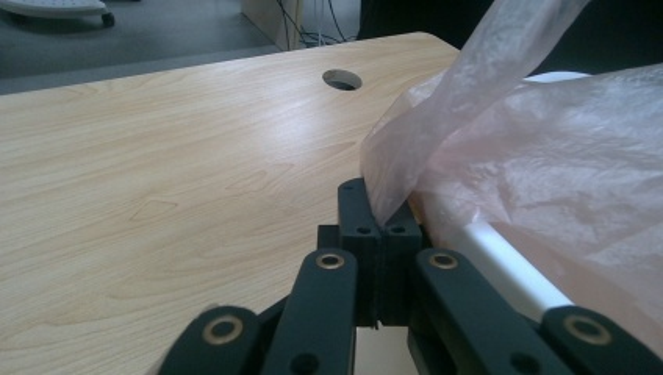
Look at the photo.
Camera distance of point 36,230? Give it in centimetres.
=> Looks like 21.6 cm.
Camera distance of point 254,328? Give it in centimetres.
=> Looks like 5.7 cm.
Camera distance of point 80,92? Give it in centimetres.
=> Looks like 31.8 cm.
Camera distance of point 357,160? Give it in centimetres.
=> Looks like 31.7 cm.
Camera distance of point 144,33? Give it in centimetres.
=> Looks like 162.2 cm.
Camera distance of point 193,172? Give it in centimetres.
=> Looks like 27.2 cm.
